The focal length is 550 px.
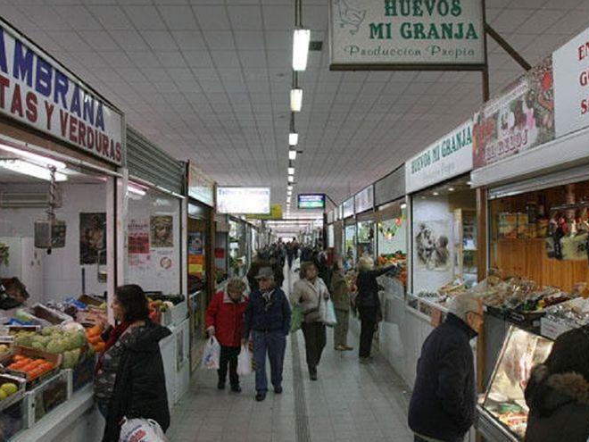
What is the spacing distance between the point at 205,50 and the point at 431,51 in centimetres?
440

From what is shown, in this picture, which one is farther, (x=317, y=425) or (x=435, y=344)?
(x=317, y=425)

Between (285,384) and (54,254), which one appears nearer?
(285,384)

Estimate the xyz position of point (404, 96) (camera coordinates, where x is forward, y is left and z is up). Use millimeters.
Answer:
(10006, -2015, 2266)

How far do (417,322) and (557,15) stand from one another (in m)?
4.13

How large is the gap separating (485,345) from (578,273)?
0.93 m

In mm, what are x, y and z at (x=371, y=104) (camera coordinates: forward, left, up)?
(10549, -1487, 2232)

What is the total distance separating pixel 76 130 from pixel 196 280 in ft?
16.9

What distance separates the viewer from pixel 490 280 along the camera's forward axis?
4.20 metres

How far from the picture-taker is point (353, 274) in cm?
1155

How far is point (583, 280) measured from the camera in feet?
14.0

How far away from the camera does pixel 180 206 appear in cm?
723

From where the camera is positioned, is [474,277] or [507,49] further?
[474,277]

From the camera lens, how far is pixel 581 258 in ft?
11.2

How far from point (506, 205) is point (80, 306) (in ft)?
14.7

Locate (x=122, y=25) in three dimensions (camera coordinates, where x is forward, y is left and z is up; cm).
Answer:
(690, 214, 244)

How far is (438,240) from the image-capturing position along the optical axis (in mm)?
7056

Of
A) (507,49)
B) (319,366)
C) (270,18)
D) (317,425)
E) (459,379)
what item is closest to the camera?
(459,379)

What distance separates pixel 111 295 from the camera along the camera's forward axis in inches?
182

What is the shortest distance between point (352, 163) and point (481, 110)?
45.3ft

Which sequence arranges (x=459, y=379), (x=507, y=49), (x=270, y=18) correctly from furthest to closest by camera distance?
(x=270, y=18) → (x=507, y=49) → (x=459, y=379)

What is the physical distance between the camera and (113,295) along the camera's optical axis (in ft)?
14.9

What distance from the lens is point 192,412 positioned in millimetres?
5994
